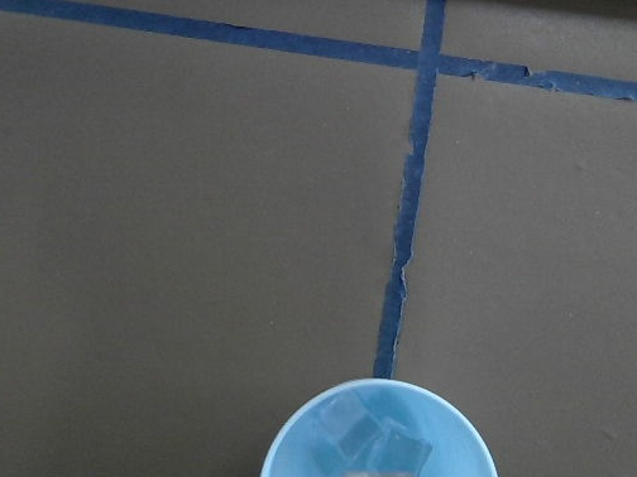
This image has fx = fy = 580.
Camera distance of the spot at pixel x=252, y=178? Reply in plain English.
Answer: About 0.280 m from the camera.
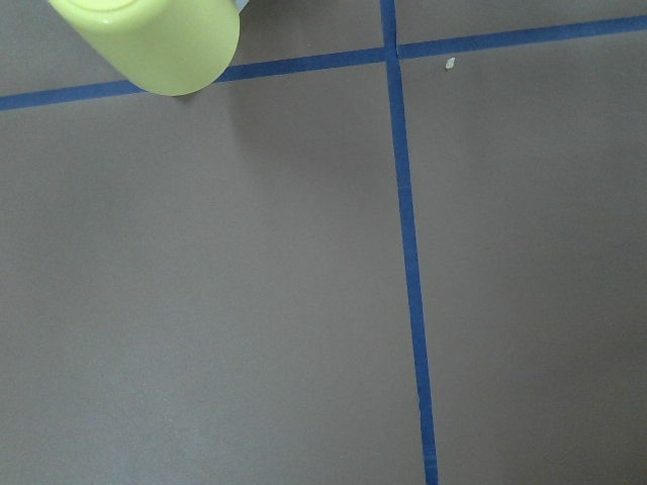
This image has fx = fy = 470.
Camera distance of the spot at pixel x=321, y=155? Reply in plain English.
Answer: About 0.336 m from the camera.
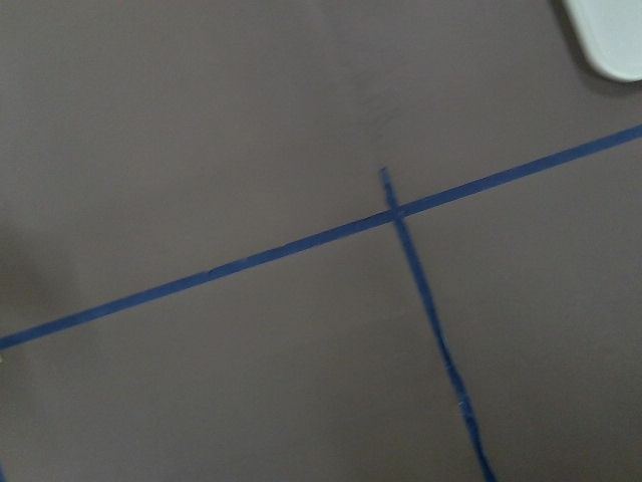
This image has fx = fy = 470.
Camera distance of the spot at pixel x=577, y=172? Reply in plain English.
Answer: About 0.388 m from the camera.
